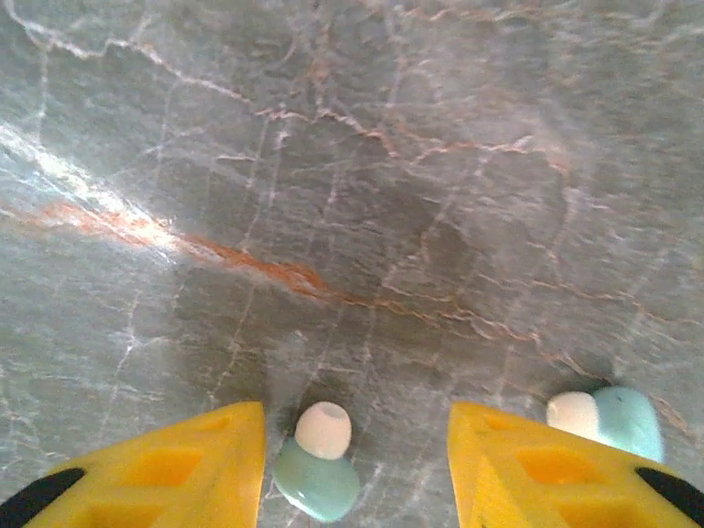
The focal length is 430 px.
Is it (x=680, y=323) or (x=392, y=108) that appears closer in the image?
(x=392, y=108)

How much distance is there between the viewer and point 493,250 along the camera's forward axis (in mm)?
88

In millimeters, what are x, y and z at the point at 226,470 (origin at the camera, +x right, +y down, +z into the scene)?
(-20, 33, 67)

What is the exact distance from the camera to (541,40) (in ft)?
0.239

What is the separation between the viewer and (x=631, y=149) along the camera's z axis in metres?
0.082

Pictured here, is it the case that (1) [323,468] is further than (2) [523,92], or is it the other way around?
(1) [323,468]

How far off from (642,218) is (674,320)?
1.16 inches

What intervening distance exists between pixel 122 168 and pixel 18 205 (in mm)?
20

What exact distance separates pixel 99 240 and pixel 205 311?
24 mm

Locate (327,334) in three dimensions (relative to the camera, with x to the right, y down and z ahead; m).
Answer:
(-0.006, 0.016, 0.093)

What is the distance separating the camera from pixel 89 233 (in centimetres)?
8.0

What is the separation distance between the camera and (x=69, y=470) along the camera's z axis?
63 millimetres

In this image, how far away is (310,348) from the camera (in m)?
0.094

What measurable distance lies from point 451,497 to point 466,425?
0.050 meters

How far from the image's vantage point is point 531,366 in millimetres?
101

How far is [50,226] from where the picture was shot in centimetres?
7.8
